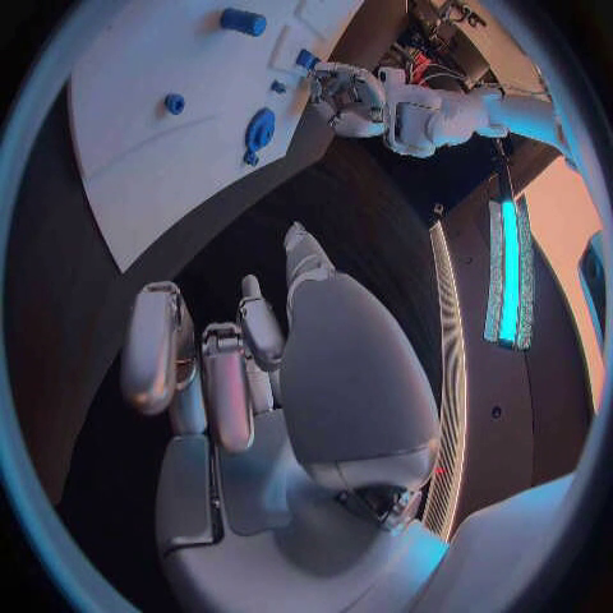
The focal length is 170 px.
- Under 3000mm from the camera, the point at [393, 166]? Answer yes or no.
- Yes
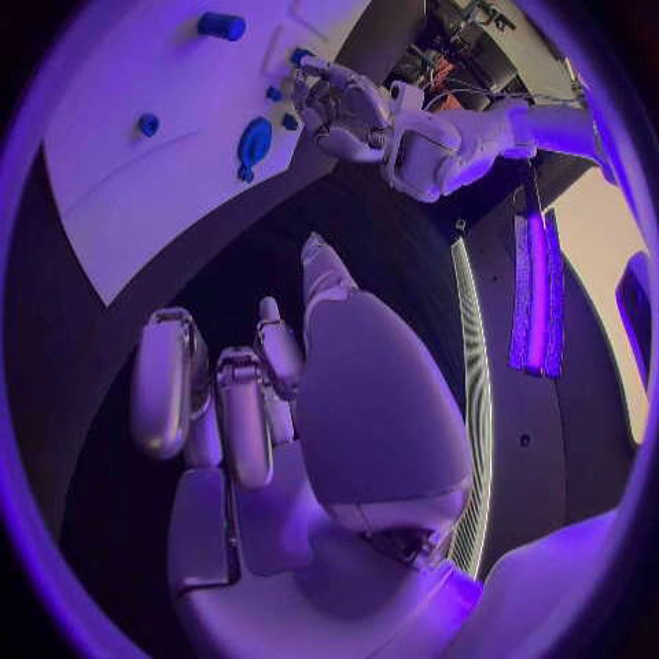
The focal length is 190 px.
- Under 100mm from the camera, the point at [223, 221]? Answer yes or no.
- No
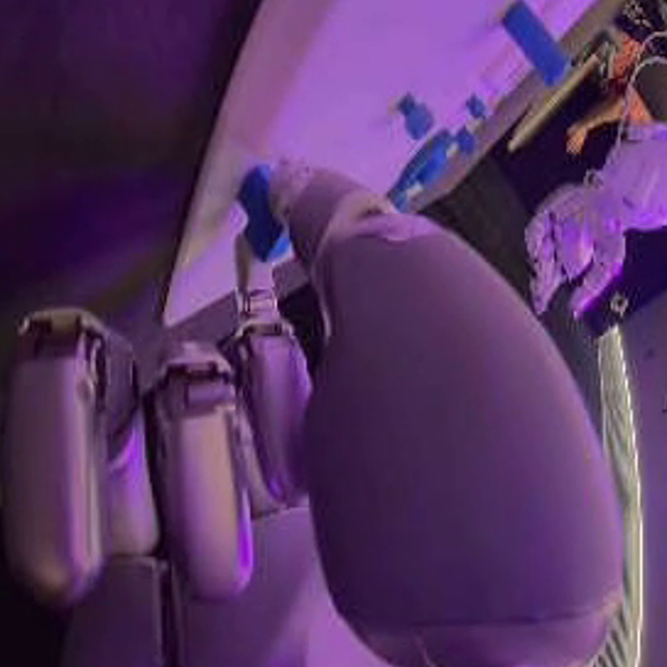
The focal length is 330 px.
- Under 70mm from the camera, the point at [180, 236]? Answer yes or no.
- No
